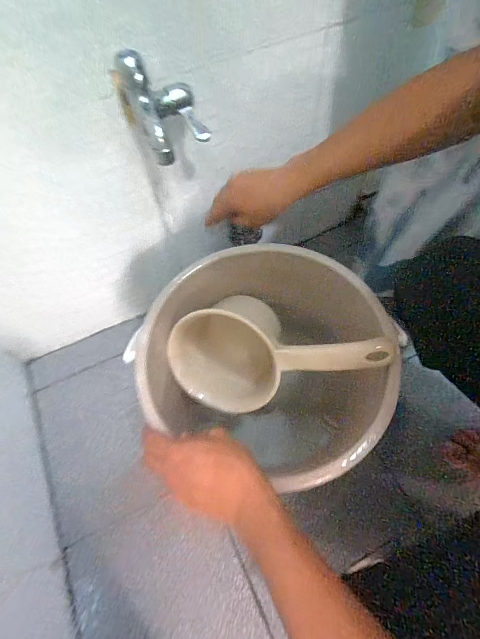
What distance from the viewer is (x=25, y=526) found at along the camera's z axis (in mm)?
510

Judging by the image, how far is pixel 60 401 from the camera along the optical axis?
630mm

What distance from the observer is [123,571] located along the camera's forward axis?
0.509 metres

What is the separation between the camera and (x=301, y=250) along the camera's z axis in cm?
42.7

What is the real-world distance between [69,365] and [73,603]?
1.292ft

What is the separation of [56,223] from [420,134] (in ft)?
1.617

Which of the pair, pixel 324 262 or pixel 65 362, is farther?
pixel 65 362

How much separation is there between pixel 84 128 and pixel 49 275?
0.801 ft

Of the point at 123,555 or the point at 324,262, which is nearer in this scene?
the point at 324,262

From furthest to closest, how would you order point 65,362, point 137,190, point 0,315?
point 65,362, point 0,315, point 137,190

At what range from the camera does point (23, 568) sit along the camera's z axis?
47.9cm

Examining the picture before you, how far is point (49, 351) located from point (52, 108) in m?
0.487

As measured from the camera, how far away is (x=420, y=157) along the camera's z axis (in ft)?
1.232

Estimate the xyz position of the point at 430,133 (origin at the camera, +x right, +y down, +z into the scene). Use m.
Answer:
(0.216, -0.211, 0.362)

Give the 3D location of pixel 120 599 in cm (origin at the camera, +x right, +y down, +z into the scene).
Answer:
(-18.4, 42.9, 48.9)

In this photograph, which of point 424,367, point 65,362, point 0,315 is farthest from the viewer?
point 65,362

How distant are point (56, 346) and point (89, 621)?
475 millimetres

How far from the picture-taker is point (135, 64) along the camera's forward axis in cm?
32.4

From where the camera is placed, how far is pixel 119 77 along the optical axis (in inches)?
13.71

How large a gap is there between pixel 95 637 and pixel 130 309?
540 millimetres

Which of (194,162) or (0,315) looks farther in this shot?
(0,315)

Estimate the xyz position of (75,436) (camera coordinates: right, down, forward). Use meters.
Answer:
(-0.309, 0.219, 0.599)

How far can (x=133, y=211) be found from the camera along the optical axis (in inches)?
20.16
